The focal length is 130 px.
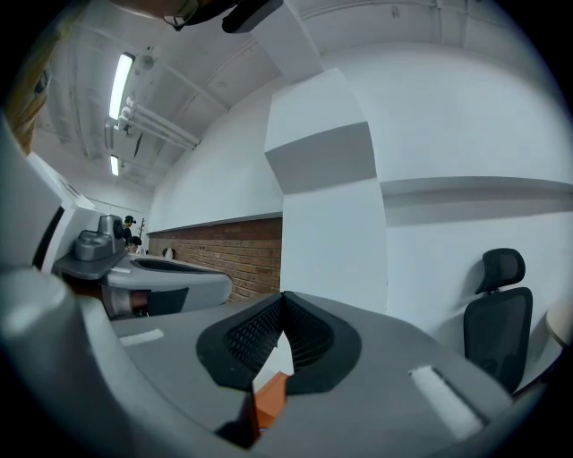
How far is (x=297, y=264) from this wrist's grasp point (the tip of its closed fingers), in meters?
0.445

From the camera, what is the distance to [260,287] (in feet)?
2.800

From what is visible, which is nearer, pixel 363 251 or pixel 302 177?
pixel 363 251

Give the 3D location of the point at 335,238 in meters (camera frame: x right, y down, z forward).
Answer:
(0.185, 0.047, 0.479)

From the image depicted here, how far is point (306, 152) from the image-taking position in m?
0.475

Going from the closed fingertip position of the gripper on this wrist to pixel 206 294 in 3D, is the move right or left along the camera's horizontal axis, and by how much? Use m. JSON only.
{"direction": "left", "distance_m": 0.053}

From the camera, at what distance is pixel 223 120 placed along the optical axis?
147.6 centimetres

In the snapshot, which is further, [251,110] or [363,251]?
[251,110]

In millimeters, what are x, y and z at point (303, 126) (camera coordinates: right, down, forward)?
(70, -391, 456)

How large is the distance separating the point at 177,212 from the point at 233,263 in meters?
1.334

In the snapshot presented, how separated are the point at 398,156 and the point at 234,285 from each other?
1291 millimetres

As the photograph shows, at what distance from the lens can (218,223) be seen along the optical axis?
3.631ft

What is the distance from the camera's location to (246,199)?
0.858 metres

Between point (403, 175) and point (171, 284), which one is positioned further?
point (403, 175)

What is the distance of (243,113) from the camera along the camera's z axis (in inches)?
48.01

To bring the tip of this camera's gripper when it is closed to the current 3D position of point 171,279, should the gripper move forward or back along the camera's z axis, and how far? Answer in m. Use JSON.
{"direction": "back", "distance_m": 0.039}

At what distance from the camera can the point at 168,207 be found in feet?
6.400

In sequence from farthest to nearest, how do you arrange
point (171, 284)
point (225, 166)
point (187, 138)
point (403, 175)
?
point (187, 138)
point (225, 166)
point (403, 175)
point (171, 284)

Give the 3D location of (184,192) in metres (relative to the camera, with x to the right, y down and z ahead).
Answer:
(-1.387, -0.458, 1.579)

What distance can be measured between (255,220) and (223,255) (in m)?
0.467

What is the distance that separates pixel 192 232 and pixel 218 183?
870mm

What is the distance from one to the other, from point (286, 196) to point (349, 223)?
313mm

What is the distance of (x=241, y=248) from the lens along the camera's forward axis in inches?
39.87

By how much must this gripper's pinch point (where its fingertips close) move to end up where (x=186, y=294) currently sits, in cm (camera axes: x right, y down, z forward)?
(-5.9, -0.7, -3.4)

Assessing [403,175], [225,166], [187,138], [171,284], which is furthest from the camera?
[187,138]

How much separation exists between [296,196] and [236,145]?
36.61 inches

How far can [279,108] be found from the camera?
559 mm
